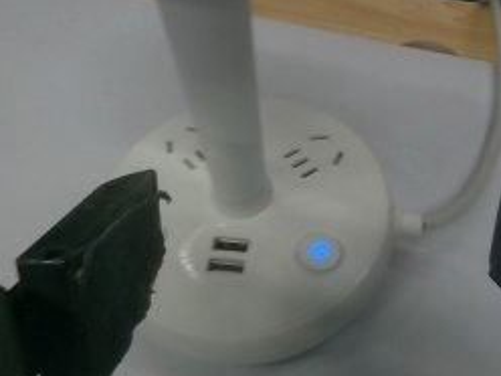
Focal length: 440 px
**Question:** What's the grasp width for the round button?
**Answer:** 1.6cm

